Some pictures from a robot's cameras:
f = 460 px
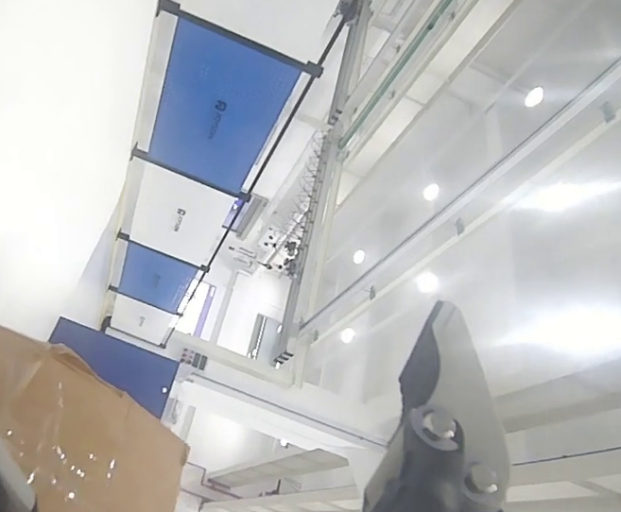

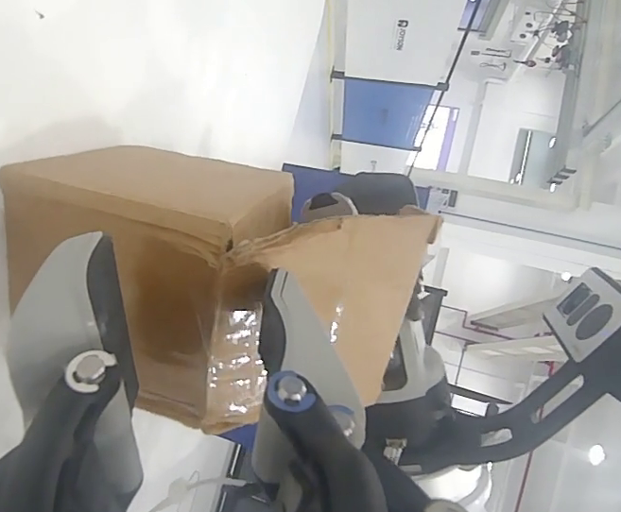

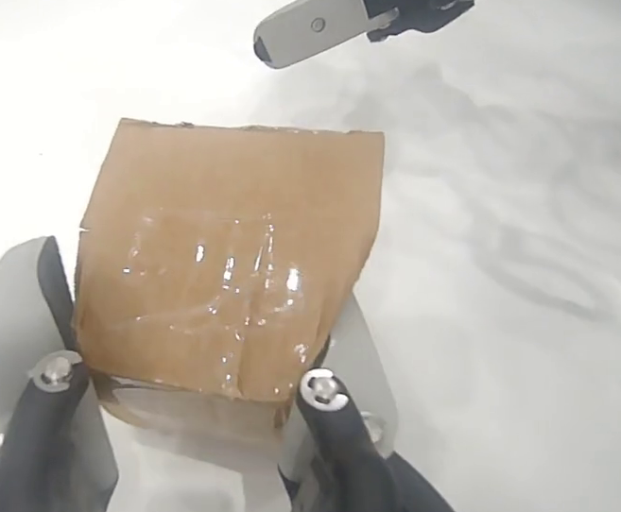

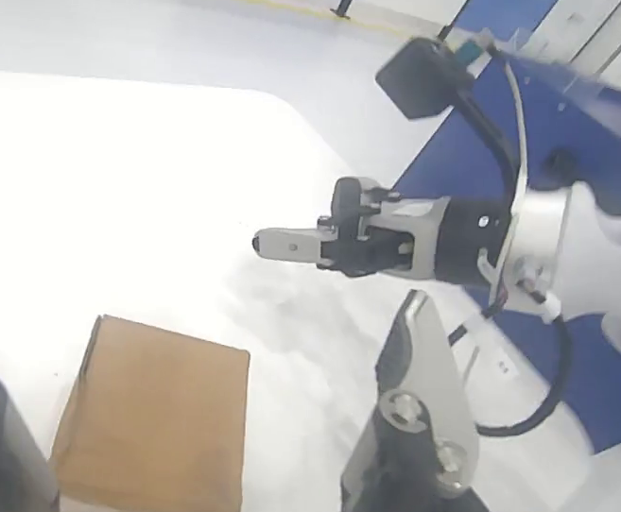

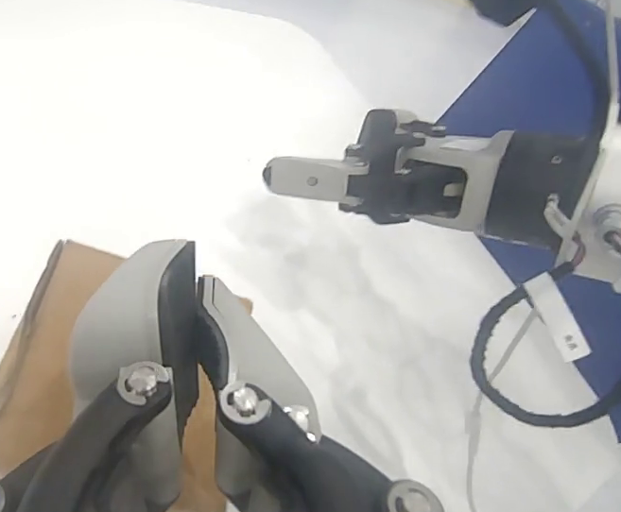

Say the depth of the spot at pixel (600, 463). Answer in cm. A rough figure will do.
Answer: approximately 39 cm
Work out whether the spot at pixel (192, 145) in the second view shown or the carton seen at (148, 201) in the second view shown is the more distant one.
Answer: the spot at pixel (192, 145) in the second view shown
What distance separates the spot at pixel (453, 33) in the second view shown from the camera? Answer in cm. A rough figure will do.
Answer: approximately 412 cm
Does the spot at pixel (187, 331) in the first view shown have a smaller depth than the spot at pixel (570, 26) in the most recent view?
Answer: no
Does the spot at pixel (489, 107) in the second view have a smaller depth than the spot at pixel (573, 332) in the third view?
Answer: no
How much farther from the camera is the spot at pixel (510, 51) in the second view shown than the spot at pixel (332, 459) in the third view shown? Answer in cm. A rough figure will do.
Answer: 650 cm
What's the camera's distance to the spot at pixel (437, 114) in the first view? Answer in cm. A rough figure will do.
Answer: approximately 625 cm
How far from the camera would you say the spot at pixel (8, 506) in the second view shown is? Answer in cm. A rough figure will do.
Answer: approximately 6 cm
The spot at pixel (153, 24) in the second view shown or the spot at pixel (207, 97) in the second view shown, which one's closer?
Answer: the spot at pixel (153, 24) in the second view shown
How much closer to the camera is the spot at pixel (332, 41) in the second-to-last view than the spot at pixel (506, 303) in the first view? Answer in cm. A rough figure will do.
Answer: 216 cm
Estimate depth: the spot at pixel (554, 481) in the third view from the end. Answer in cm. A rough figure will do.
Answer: approximately 18 cm
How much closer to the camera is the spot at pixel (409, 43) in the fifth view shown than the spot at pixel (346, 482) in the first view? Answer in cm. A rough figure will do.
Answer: 340 cm
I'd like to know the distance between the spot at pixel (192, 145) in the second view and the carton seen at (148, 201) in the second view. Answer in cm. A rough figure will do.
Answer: approximately 18 cm
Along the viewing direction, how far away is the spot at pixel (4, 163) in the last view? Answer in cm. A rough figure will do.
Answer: approximately 26 cm
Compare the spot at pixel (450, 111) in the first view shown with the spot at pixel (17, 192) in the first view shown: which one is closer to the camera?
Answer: the spot at pixel (17, 192) in the first view shown
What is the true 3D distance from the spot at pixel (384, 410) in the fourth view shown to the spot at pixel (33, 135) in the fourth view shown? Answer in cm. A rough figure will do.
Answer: approximately 43 cm
